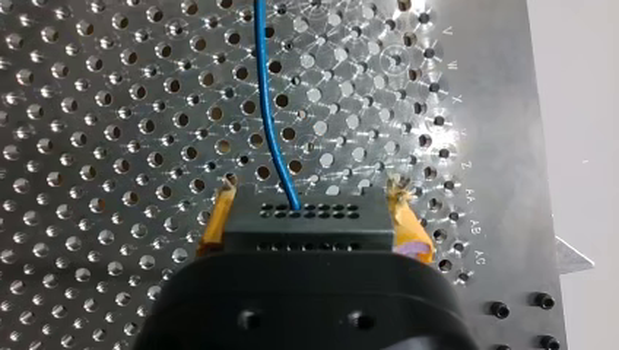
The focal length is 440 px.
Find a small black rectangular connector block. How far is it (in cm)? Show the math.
Position in the image: (340, 222)
Opposite edges: (228, 219), (390, 218)
Apparent span = √((390 − 228)² + (219 − 218)²) = 162 px
Physical span ≈ 4.1 cm
Depth = focal length × physical span ÷ apparent span = 440 × 4.1 ÷ 162 = 11.1 cm
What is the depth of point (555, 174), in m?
0.298
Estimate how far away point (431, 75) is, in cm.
27.5
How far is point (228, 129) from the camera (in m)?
0.274
